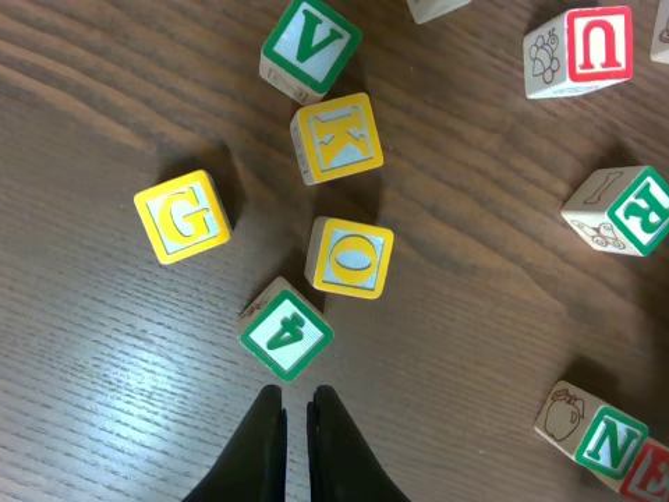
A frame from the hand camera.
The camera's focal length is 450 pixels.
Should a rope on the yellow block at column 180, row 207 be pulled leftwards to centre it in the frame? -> No.
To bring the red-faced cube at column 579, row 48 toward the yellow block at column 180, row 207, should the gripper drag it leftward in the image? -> Yes.
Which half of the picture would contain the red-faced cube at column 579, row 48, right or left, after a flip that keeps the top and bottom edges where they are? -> Left.
